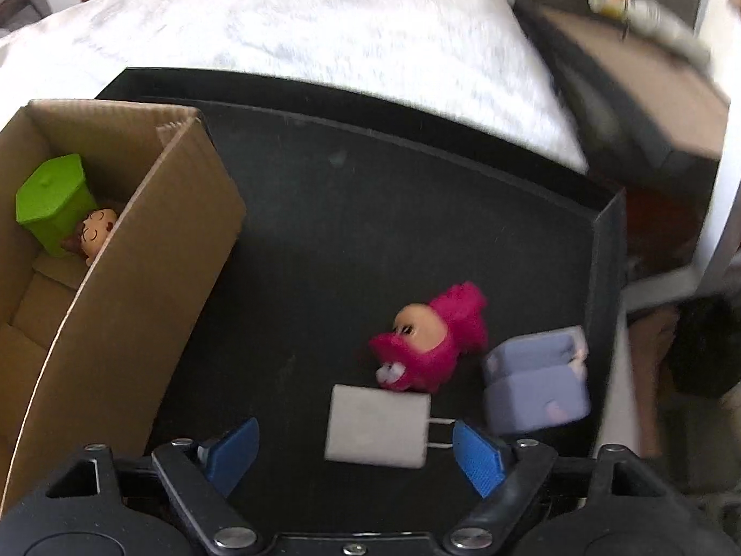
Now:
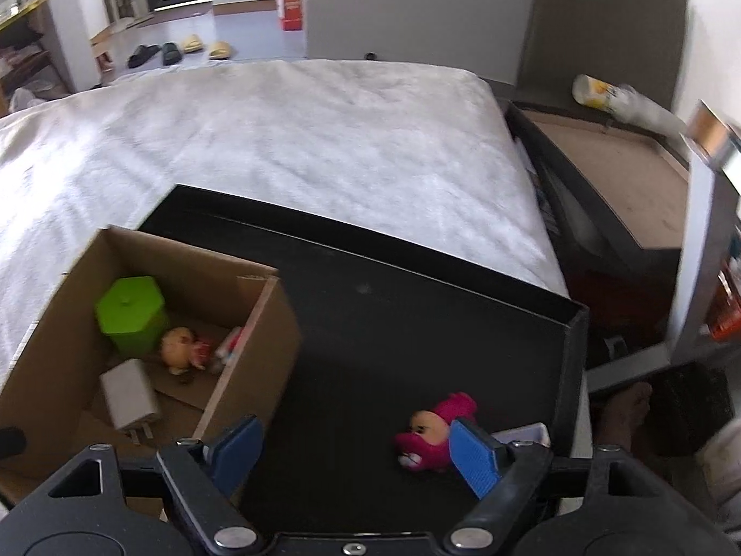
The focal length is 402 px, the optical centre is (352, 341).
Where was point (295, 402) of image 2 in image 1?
[242, 293]
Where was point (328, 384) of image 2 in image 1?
[286, 270]
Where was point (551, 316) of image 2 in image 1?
[576, 200]
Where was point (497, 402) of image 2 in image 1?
[510, 299]
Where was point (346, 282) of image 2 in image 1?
[316, 151]
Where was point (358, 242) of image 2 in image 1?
[332, 106]
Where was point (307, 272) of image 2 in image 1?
[269, 141]
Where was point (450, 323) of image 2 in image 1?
[448, 198]
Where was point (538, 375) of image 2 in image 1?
[562, 270]
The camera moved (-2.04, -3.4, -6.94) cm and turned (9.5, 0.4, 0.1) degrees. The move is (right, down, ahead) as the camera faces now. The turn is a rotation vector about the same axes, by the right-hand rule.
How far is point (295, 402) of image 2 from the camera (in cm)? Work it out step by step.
Match in image 1: (242, 293)
Lens distortion: small
Corrected for the turn = (242, 293) rotated by (-9.5, -0.4, -0.1) degrees = (240, 360)
Disparity in x = 240 - 295 = -55 px
Pixels from centre = 240 - 352 = -112 px
Depth = (focal length · move right - pixels from centre · move ahead) / disparity = (402 · (-2.04) - (-112) · (-6.94)) / (-55) = (-820.08 - 777.28) / (-55) = -1597.36 / (-55) = 29.0 cm
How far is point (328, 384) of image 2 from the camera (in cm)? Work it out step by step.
Match in image 1: (286, 270)
Lens distortion: small
Corrected for the turn = (286, 270) rotated by (-9.5, -0.4, -0.1) degrees = (284, 337)
Disparity in y = 337 - 384 = -47 px
Pixels from centre = 337 - 341 = -4 px
Depth = (focal length · move down - pixels from centre · move ahead) / disparity = (402 · (-3.4) - (-4) · (-6.94)) / (-47) = (-1366.8 - 27.76) / (-47) = -1394.56 / (-47) = 29.7 cm
